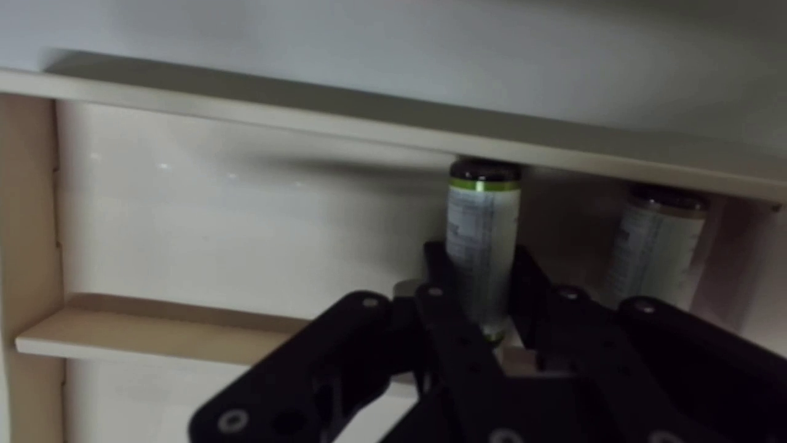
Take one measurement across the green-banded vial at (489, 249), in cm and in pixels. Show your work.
Actual size ≈ 2.3 cm
Edge pixels: (445, 246), (514, 251)
Size in the image = √((514 - 445)² + (251 - 246)²) = 69 px
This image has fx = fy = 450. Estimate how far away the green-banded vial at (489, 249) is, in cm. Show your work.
Distance = focal length · actual size / size in the image = 450 · 2.3 / 69 = 15.0 cm
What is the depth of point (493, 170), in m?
0.146
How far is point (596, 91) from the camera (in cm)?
15.9
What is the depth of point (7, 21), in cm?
14.8
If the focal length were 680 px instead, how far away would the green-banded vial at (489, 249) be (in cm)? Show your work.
Distance = focal length · actual size / size in the image = 680 · 2.3 / 69 = 22.7 cm
